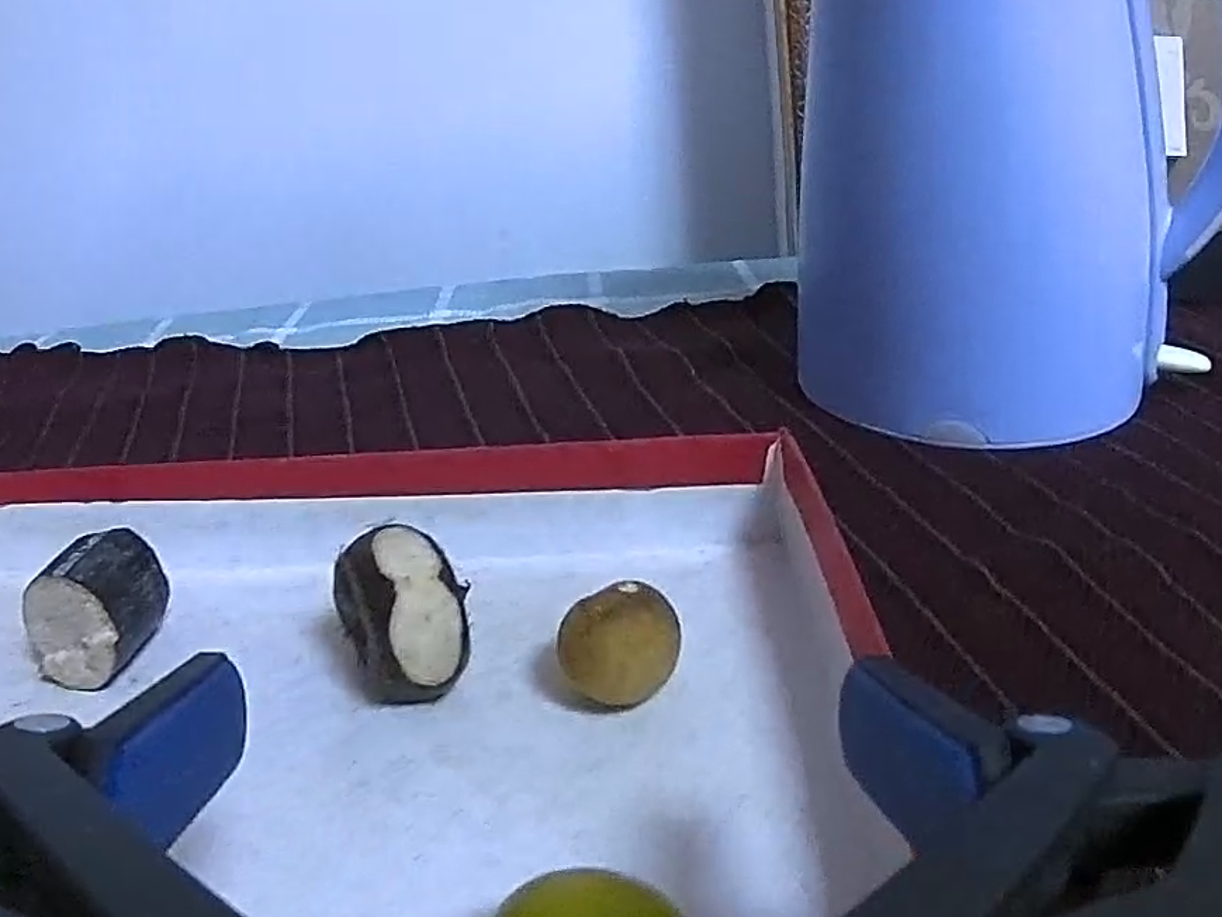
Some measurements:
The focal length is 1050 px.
I'm curious how wide the small tan fruit at x=620, y=633 is. Answer in mm. Roughly is fine. Answer in a sentence.
Answer: The physical width of the small tan fruit at x=620, y=633 comes out to 29 mm.
Tell me the distance between the camera and the blue kettle. Answer in mm. Roughly is fine. Tell me briefly.
Answer: The camera depth at the blue kettle is 338 mm.
How far is the green fruit at x=566, y=912 from me, looking through this camera? Answer in mm. Roughly is fine. Answer in a sentence.
Answer: The distance between the lens and the green fruit at x=566, y=912 is 146 mm.
